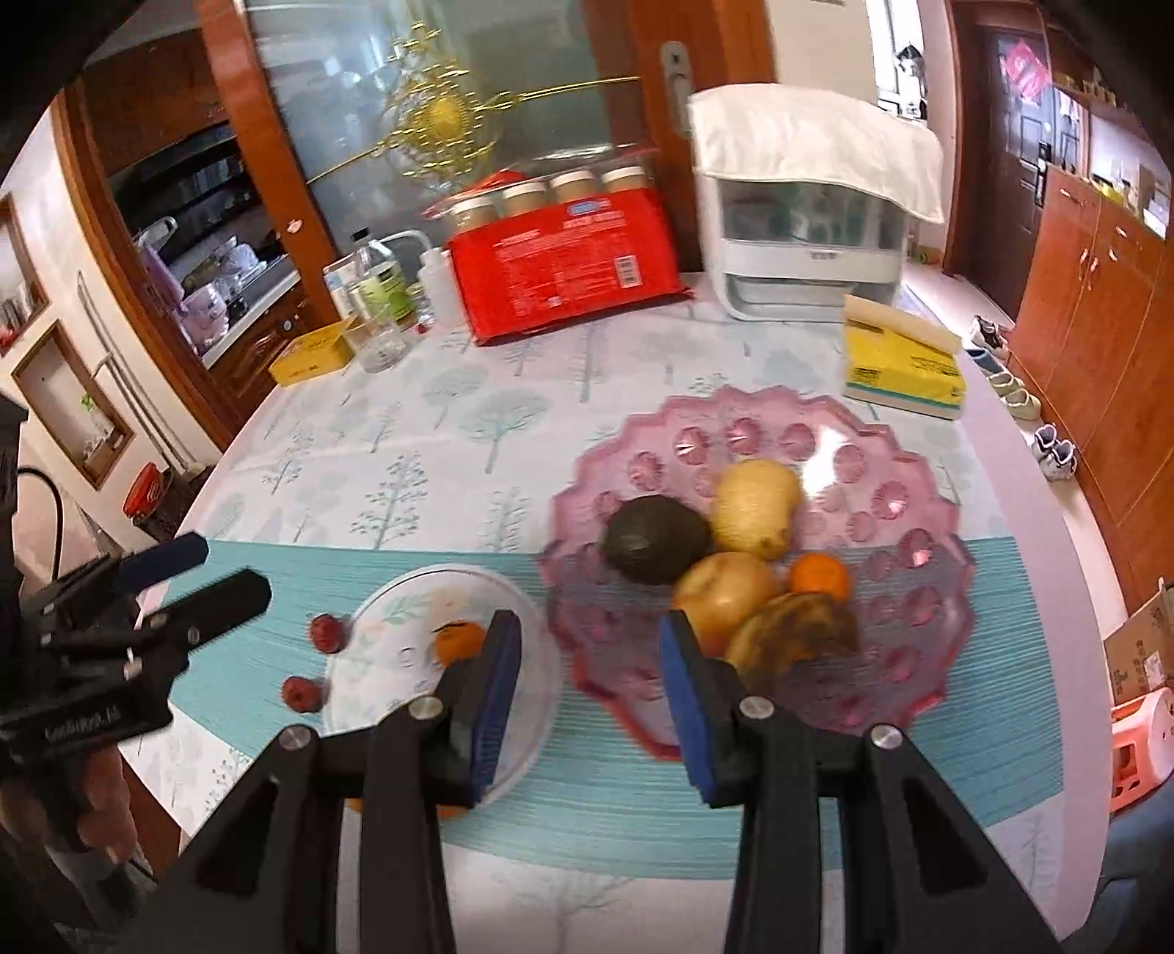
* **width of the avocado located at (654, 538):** 5.6 centimetres
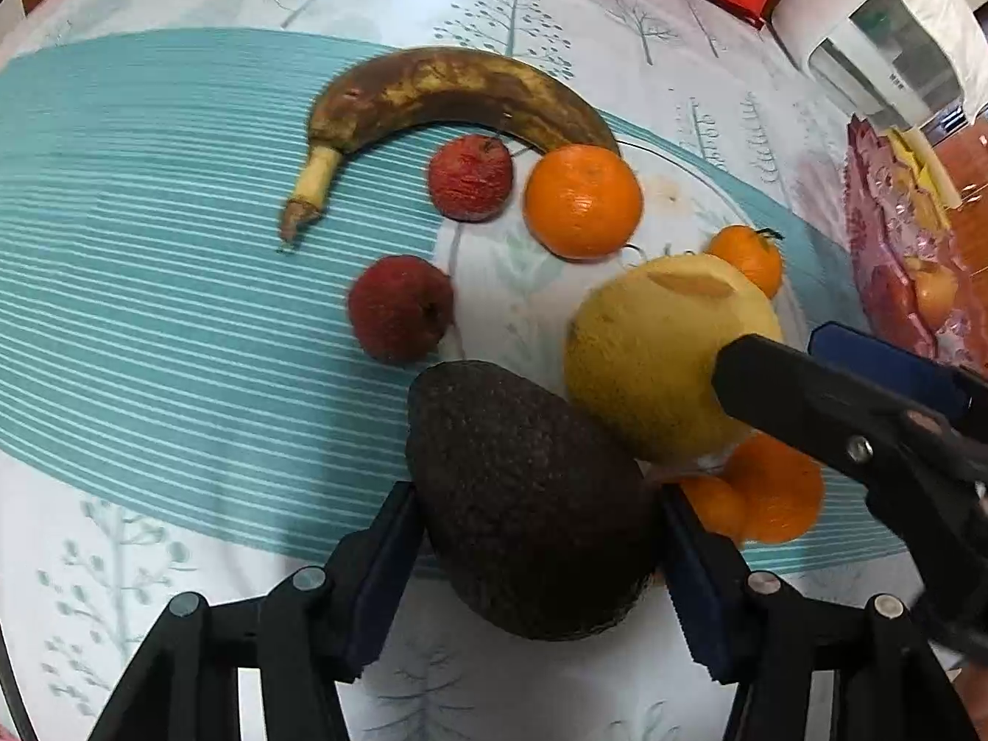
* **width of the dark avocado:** 5.2 centimetres
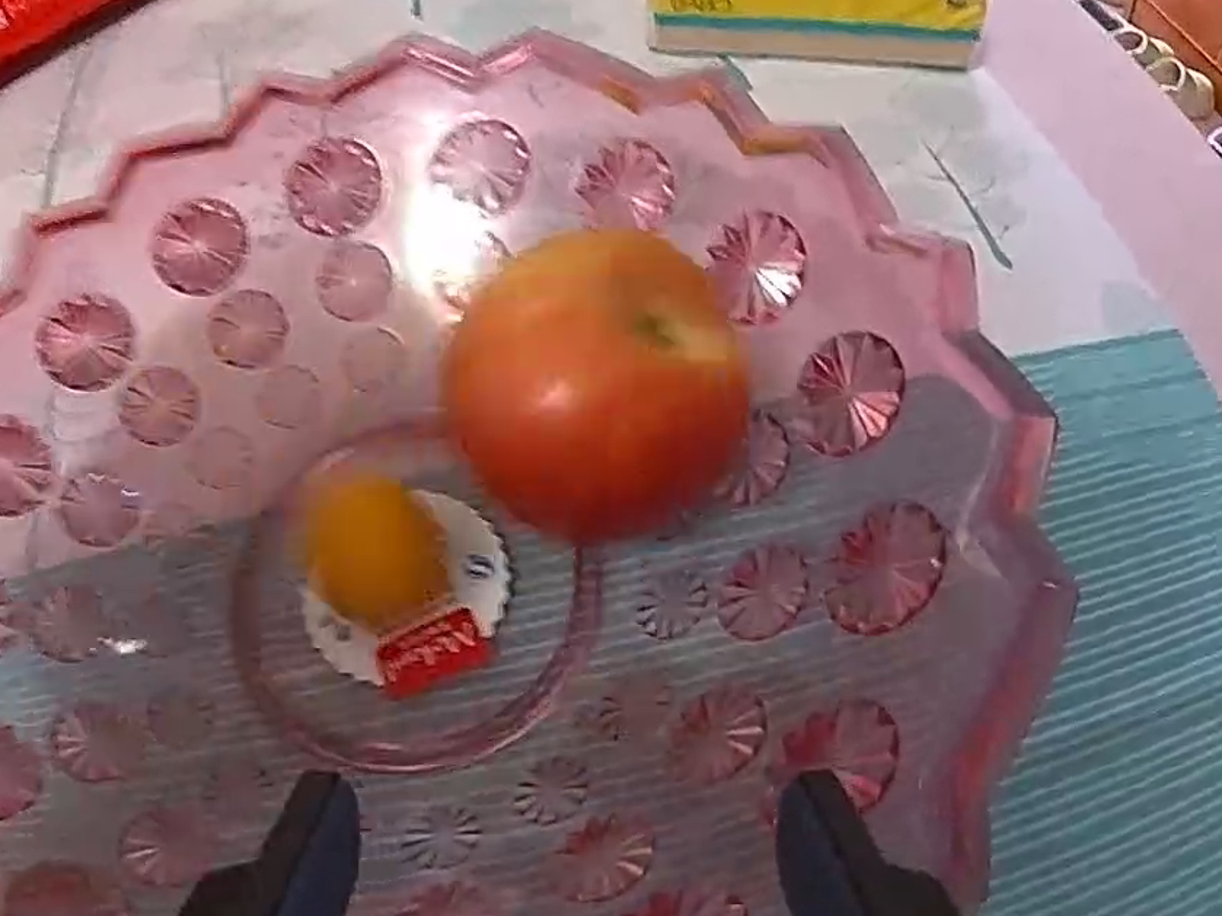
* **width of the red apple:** 6.2 centimetres
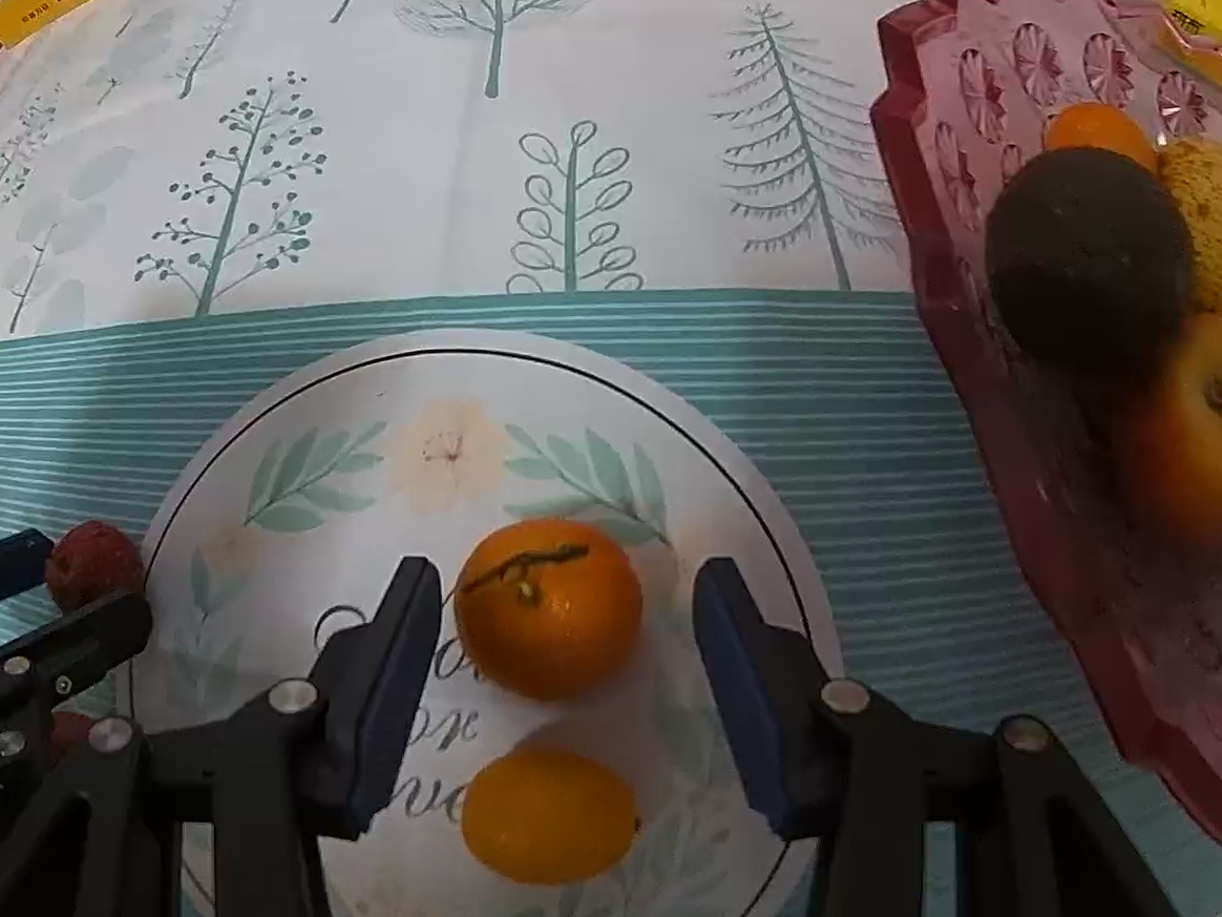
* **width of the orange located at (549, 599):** 3.8 centimetres
